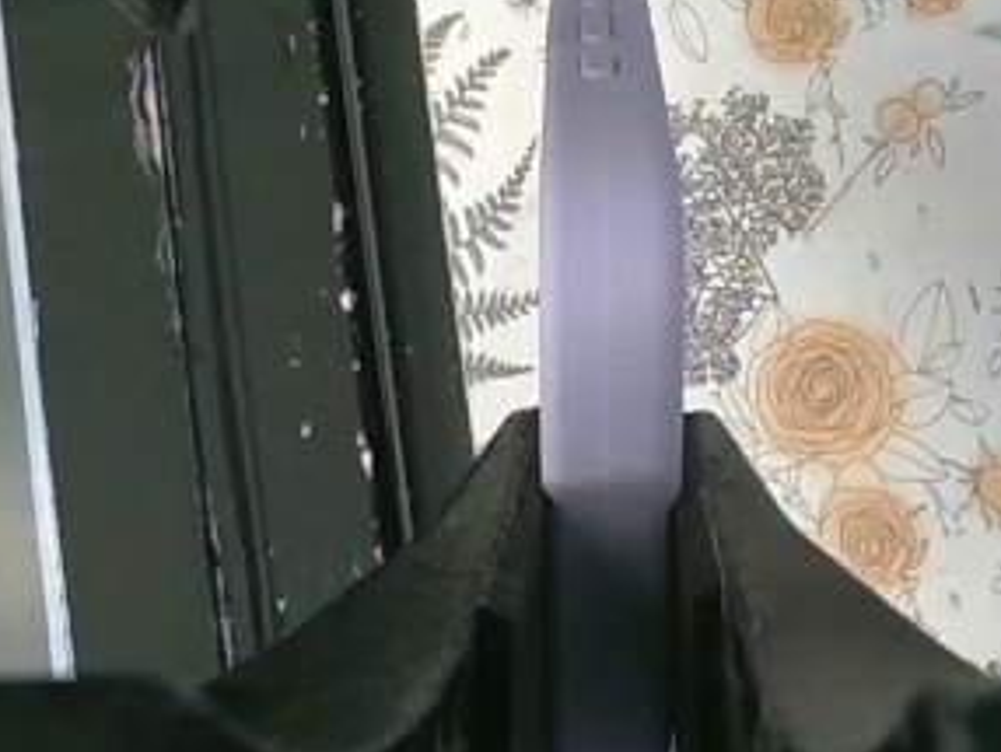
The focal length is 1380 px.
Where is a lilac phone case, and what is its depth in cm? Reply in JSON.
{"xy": [614, 239], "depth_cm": 11.1}
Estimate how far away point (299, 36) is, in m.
0.44
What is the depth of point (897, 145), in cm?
37.7
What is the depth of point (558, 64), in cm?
13.6
